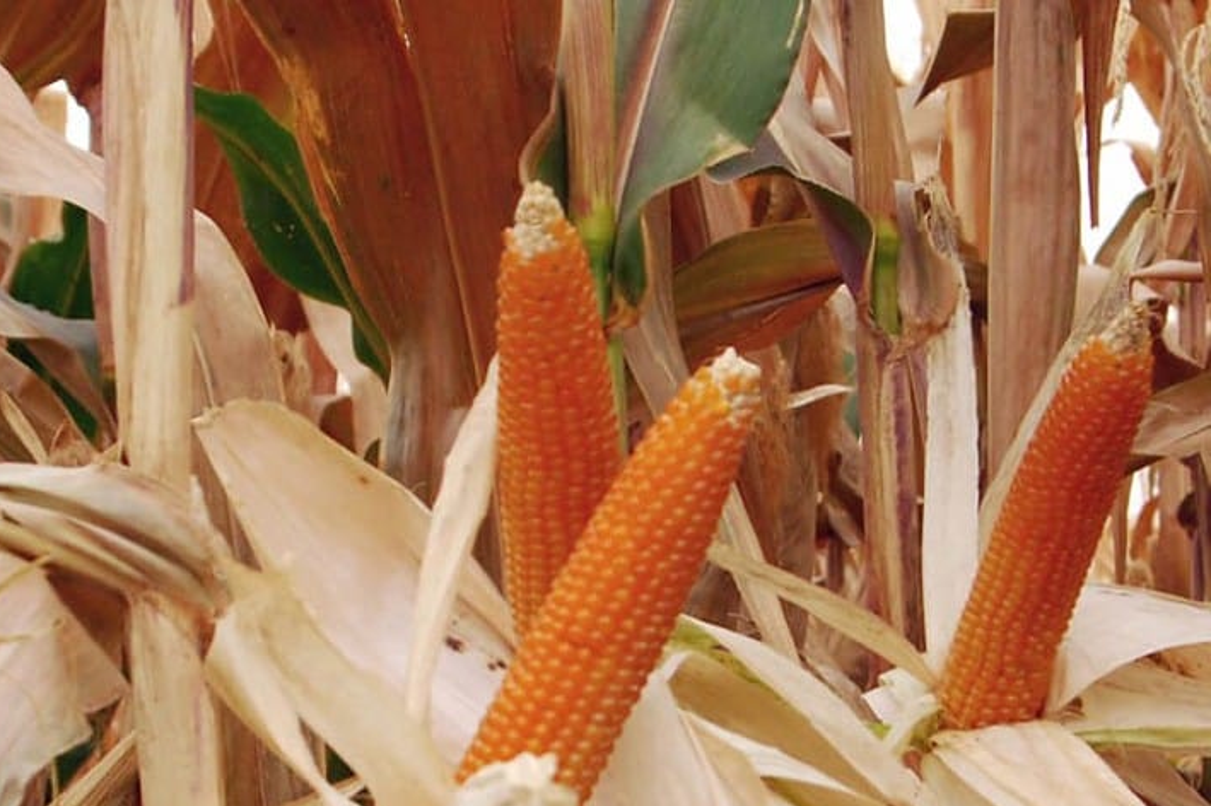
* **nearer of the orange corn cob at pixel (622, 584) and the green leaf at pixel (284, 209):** The orange corn cob.
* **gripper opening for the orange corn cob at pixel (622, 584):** 1.5 inches.
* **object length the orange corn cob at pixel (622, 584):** 6.2 inches.
